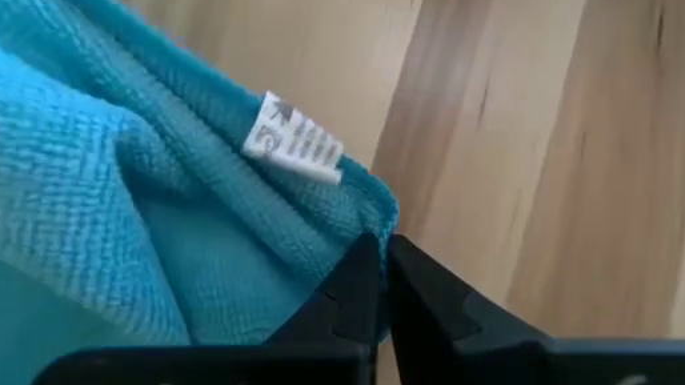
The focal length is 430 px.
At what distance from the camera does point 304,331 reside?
0.06m

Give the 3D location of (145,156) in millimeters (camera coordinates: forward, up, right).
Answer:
(103, 9, -47)

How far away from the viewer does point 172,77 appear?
108 mm

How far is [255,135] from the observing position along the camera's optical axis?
0.10 m

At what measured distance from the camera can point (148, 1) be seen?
0.368ft

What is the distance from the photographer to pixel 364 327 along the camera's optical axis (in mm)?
63

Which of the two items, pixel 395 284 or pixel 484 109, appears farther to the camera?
pixel 484 109

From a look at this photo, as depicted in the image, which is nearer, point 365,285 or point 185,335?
point 365,285

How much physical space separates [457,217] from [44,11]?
114 mm

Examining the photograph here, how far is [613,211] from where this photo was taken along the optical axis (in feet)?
0.38

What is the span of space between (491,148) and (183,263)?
3.30 inches

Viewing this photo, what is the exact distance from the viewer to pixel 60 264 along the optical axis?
91mm

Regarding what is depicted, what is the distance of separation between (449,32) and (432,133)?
0.093 ft

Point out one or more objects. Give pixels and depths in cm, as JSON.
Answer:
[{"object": "white label", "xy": [296, 140], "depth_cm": 10.5}]

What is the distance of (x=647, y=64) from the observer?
0.388ft

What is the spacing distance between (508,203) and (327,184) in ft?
0.16

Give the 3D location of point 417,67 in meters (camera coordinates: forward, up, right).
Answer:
(0.115, 0.033, 0.020)
